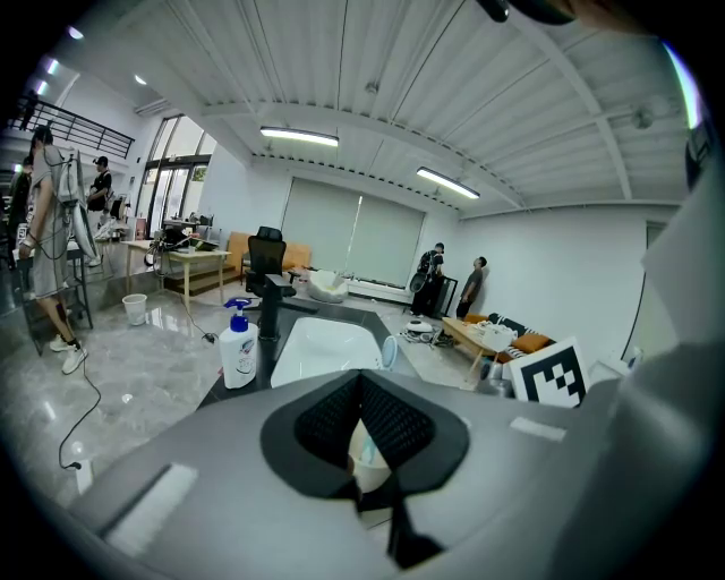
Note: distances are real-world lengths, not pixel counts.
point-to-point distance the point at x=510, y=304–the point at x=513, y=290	0.27 m
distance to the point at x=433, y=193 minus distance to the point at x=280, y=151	0.68 m
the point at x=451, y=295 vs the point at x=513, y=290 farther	The point at x=451, y=295
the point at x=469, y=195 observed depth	2.47 m
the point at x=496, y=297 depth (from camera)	2.97 m
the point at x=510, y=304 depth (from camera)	2.64 m
